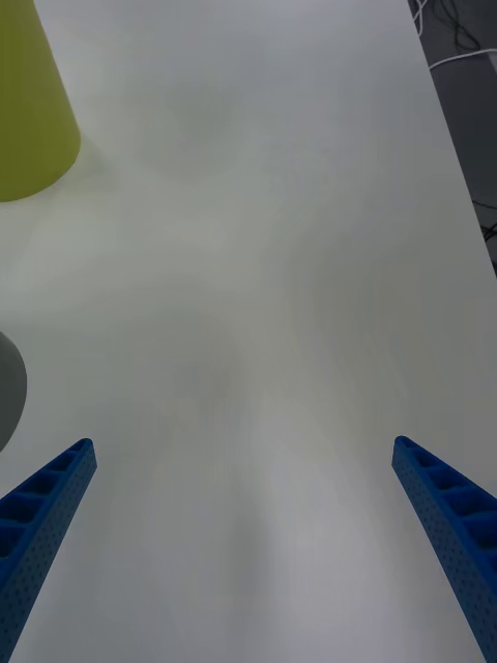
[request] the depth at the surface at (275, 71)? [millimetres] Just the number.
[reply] 513
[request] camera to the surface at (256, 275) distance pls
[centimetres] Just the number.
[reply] 39.6
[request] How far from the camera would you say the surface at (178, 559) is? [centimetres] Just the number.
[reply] 30.0
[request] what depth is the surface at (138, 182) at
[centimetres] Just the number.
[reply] 45.0
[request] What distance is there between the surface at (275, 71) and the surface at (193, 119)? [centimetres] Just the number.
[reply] 13.0
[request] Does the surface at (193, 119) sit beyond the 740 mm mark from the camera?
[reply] No
